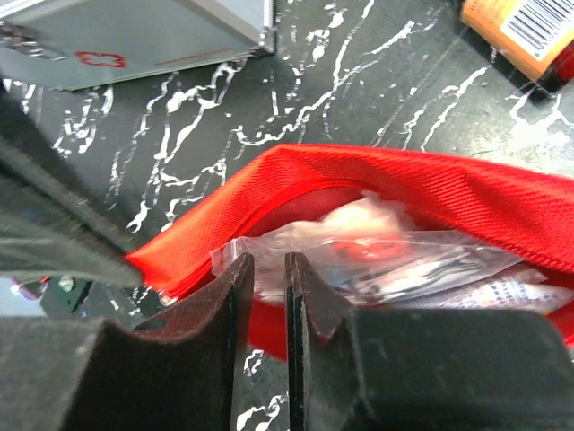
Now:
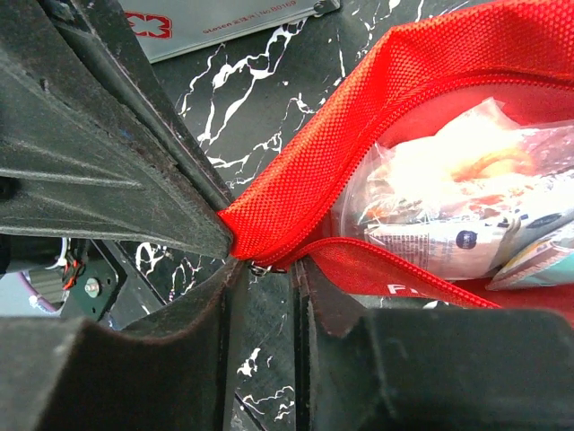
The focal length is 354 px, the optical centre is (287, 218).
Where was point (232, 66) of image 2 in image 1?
[184, 94]
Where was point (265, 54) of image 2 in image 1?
[212, 86]
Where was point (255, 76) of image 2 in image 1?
[203, 106]
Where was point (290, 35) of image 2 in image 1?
[232, 71]
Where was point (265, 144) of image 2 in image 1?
[211, 168]
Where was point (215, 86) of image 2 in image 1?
[169, 111]
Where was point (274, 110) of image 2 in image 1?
[219, 138]
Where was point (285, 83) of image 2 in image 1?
[228, 114]
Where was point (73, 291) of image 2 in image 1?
[50, 284]
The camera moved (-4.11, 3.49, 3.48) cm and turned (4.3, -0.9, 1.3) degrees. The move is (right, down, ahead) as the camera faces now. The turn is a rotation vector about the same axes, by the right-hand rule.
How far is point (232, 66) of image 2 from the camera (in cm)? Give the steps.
Same point in image 1: (184, 94)
Lens distortion: small
Without the rotation = (184, 94) rotated by (-4.3, 0.9, -1.3) degrees = (190, 126)
Parallax in y = 126 − 66 = 60 px
Pixels from centre = 126 − 218 = -92 px
Depth = (focal length × move down − pixels from centre × move ahead) / parallax = (354 × 3.49 − (-92) × 3.48) / 60 = (1235.46 − (-320.16)) / 60 = 1555.62 / 60 = 25.9 cm
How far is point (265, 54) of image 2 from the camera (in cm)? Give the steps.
Same point in image 1: (212, 86)
Lens distortion: small
Without the rotation = (212, 86) rotated by (-4.3, 0.9, -1.3) degrees = (217, 117)
Parallax in y = 117 − 54 = 63 px
Pixels from centre = 117 − 218 = -101 px
Depth = (focal length × move down − pixels from centre × move ahead) / parallax = (354 × 3.49 − (-101) × 3.48) / 63 = (1235.46 − (-351.48)) / 63 = 1586.94 / 63 = 25.2 cm
